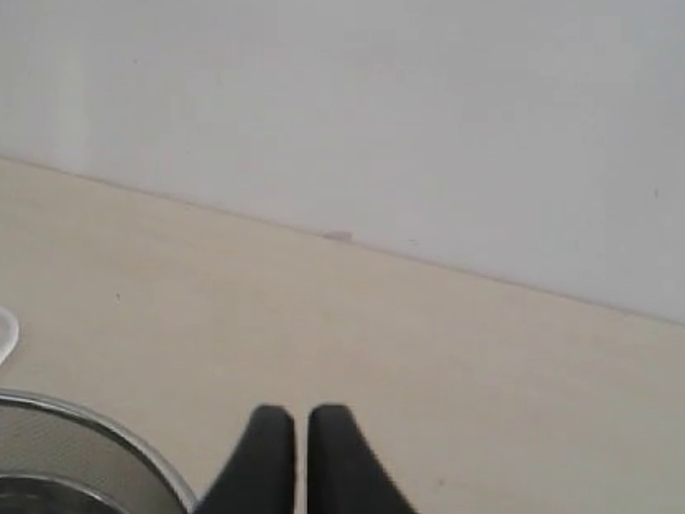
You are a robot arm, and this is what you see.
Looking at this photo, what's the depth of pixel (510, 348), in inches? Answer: 22.3 inches.
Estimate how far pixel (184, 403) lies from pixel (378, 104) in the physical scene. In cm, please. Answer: 24.6 centimeters.
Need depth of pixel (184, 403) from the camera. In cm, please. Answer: 48.0 centimeters.
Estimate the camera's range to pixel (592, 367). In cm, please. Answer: 56.3 centimeters.
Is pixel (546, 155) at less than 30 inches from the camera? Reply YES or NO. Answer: YES.
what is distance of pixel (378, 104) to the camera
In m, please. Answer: 0.571 meters.
